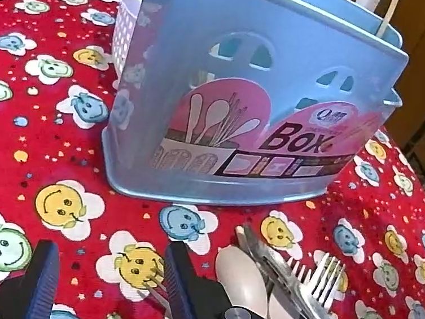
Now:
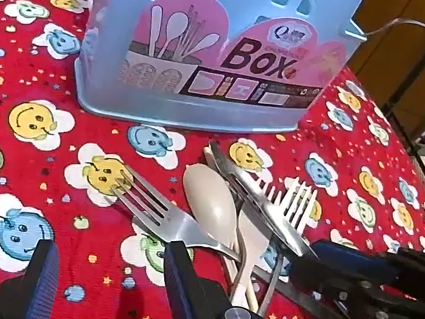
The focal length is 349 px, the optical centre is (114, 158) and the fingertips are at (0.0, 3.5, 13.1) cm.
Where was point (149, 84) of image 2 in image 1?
[183, 167]
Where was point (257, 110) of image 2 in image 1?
[290, 182]
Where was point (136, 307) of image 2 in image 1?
out of view
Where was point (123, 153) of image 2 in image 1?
[156, 240]
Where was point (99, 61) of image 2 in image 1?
[130, 141]
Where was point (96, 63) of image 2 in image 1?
[128, 142]
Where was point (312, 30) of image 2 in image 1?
[354, 109]
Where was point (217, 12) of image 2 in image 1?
[259, 98]
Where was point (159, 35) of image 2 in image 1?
[198, 123]
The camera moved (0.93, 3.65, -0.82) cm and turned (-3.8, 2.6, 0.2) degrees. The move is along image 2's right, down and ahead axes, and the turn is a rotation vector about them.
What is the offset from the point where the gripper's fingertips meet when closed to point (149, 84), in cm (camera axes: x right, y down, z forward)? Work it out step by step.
Match in image 1: (183, 167)
Lens distortion: small
Corrected for the turn = (183, 167) rotated by (3.8, -2.6, -0.2) degrees = (167, 144)
Disparity in y = 144 - 84 = 60 px
Pixels from centre = 144 - 158 = -14 px
Depth = (focal length * move down - pixels from centre * move ahead) / disparity = (349 * 3.65 - (-14) * (-0.82)) / 60 = (1273.85 - 11.48) / 60 = 1262.37 / 60 = 21.0 cm
Right of the camera = (x - centre x) * depth / focal length = (149 - 114) * 21.0 / 349 = 2.1 cm
Down from the camera = (y - centre y) * depth / focal length = (84 - 158) * 21.0 / 349 = -4.5 cm
From the fingertips = (right, down, depth) - fingertips = (2.1, -4.5, 21.0) - (0.0, 3.5, 13.1) = (2.1, -8.0, 7.9) cm
If I closed now, would that point be between the fingertips? no
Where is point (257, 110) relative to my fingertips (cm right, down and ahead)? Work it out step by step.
Match in image 1: (290, 182)
Lens distortion: too large to triangulate
Depth by eye: about 23.8 cm
Right of the camera: about 10.5 cm
Down from the camera: about -3.5 cm
From the fingertips = (right, down, depth) - fingertips = (10.5, -3.5, 23.8) - (0.0, 3.5, 13.1) = (10.5, -7.0, 10.7) cm
If I closed now, would that point be between the fingertips? no
